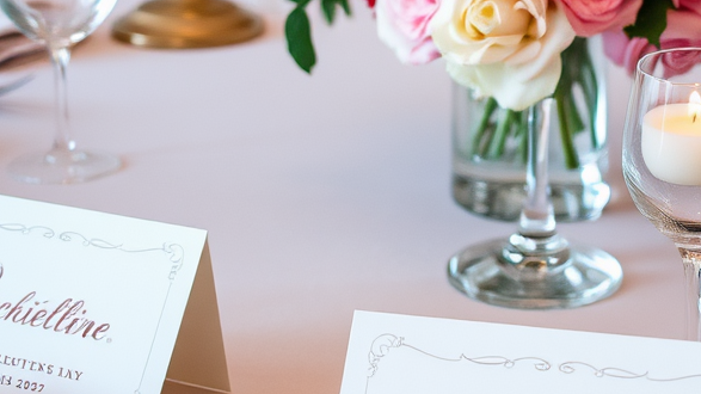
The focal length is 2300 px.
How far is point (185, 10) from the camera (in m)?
1.57
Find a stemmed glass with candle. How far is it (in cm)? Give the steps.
Position in the image: (698, 153)
Edge pixels: (694, 337), (698, 49)
Apparent size = √((698 - 694)² + (337 - 49)²) = 288 px
Physical size ≈ 12.0 cm
Depth = focal length × physical size / apparent size = 2300 × 12.0 / 288 = 95.8 cm
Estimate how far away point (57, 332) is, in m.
1.02
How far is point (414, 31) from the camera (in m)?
1.11
